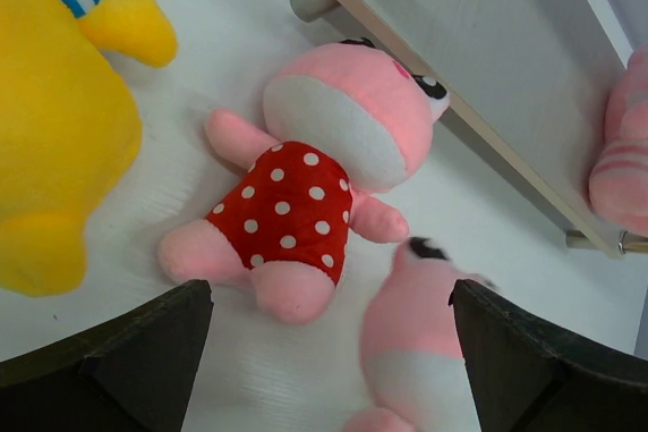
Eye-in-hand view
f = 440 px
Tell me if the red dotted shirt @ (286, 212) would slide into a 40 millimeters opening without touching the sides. no
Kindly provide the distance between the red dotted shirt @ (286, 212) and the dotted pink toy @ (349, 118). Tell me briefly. About 62 millimeters apart.
